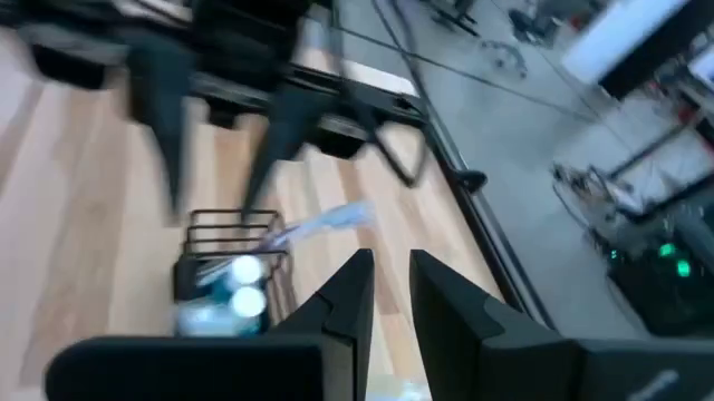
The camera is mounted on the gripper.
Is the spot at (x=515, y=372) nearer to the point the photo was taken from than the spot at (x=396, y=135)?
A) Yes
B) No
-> A)
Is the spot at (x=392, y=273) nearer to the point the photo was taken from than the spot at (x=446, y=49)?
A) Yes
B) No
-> A)
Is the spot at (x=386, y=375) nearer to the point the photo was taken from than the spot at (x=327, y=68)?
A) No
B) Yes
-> B)
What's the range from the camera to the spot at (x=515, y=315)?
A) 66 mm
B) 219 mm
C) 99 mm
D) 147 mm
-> A)
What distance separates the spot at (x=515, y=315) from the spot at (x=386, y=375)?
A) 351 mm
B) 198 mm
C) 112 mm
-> A)
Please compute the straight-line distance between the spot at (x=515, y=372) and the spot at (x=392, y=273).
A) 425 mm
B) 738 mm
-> A)
